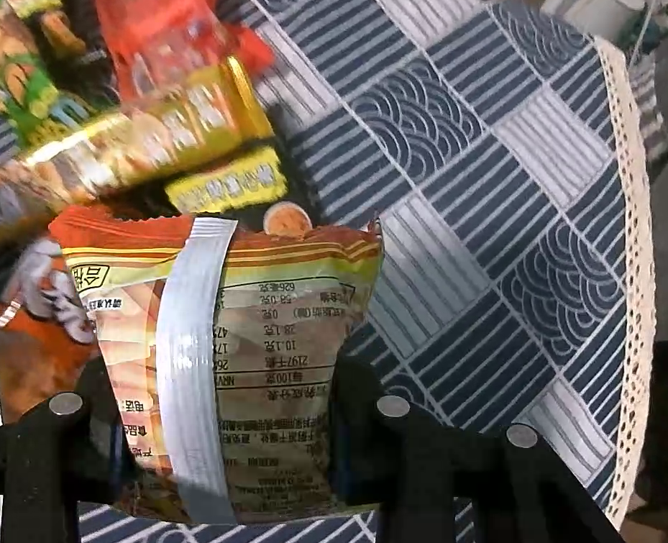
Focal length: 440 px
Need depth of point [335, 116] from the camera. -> The depth is 11 in.
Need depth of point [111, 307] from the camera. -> The depth is 3 in.
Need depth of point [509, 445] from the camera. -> The depth is 3 in.
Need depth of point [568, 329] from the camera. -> The depth is 10 in.
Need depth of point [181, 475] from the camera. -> The depth is 3 in.
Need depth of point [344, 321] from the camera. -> The depth is 4 in.
